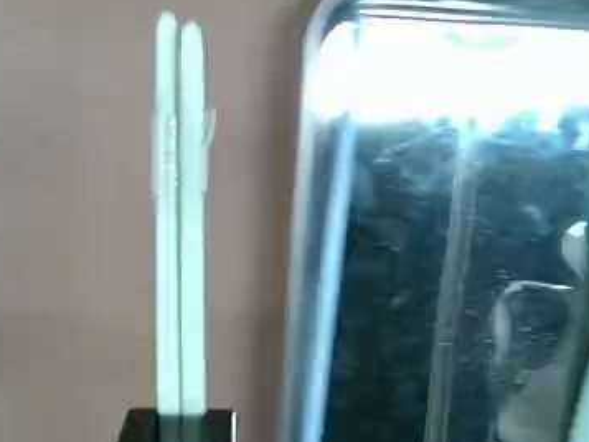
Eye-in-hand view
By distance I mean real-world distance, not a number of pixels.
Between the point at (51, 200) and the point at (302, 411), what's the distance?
approx. 13.7 cm

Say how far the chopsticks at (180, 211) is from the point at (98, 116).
approx. 11.8 cm

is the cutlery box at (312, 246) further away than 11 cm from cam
yes

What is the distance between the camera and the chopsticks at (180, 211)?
approx. 14.6 cm

